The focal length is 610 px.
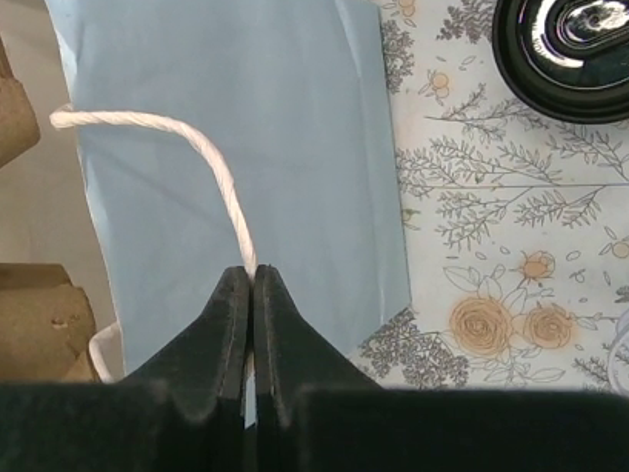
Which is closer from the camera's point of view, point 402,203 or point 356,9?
point 356,9

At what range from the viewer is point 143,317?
200mm

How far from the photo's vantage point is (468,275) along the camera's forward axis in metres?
0.415

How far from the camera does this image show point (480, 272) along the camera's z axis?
41.1cm

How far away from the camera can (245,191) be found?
26.8 centimetres

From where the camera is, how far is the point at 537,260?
39.2 cm

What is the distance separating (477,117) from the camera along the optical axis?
1.298 ft

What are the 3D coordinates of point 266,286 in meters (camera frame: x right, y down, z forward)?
(-0.010, 0.011, 0.128)

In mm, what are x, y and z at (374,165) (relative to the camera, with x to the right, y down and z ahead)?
(38, -46, 393)

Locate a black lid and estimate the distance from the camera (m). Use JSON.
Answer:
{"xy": [605, 16], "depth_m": 0.262}

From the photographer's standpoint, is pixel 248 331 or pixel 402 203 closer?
pixel 248 331

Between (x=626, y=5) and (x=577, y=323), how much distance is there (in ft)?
0.656

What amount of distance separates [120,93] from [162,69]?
0.083ft

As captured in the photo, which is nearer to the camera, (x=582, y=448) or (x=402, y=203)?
(x=582, y=448)

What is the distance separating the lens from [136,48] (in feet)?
0.672

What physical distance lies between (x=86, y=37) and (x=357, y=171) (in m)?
0.213

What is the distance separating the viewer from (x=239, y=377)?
85 millimetres

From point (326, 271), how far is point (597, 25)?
174 millimetres
